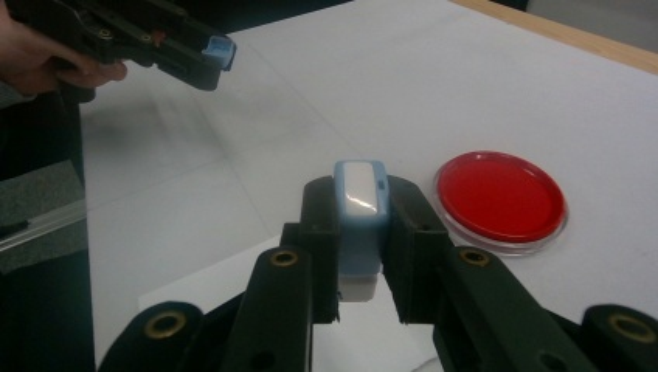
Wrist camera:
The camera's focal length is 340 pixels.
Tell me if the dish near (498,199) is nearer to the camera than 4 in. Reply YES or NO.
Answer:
NO
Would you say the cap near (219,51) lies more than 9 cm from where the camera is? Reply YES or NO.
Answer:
YES
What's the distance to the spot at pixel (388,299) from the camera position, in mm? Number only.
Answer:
183
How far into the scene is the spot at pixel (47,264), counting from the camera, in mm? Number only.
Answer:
314
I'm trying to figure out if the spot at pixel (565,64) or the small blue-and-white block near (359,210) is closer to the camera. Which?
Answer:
small blue-and-white block near (359,210)
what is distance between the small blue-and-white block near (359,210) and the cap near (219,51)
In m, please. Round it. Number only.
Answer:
0.19
